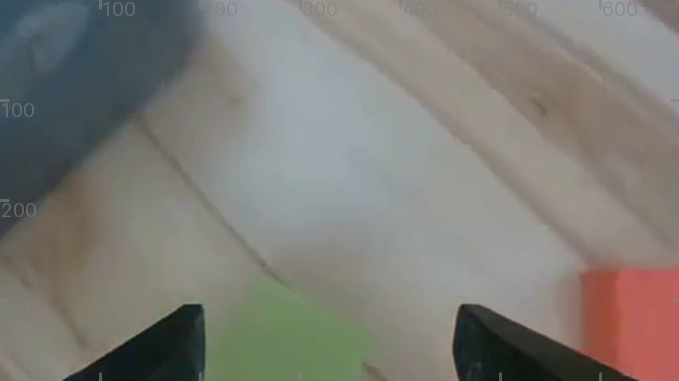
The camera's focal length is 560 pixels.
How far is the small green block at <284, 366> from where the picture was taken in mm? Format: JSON {"value_mm": 143}
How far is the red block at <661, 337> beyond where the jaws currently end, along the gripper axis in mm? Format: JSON {"value_mm": 19}
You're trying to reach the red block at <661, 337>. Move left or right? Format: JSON {"value": "right"}
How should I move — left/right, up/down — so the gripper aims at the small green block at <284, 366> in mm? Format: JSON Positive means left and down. {"left_mm": 10, "down_mm": 26}
